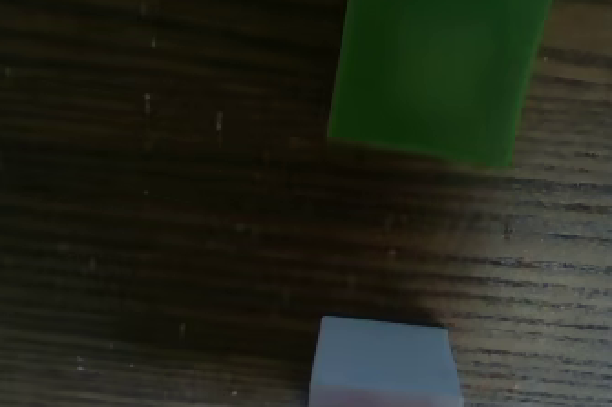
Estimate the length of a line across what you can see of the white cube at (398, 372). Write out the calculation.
True size ≈ 2.6 cm
Edges: (312, 362), (457, 380)
Size in pixels = sqrt((457 - 312)^2 + (380 - 362)^2) = 146 px
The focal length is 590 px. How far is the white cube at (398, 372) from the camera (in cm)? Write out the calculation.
Distance = focal length * true size / size in pixels = 590 * 2.6 / 146 = 10.5 cm
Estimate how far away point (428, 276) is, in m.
0.12
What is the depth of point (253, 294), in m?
0.12
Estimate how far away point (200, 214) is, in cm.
11.3
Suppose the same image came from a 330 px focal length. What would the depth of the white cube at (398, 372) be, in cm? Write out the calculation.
Distance = focal length * true size / size in pixels = 330 * 2.6 / 146 = 5.9 cm
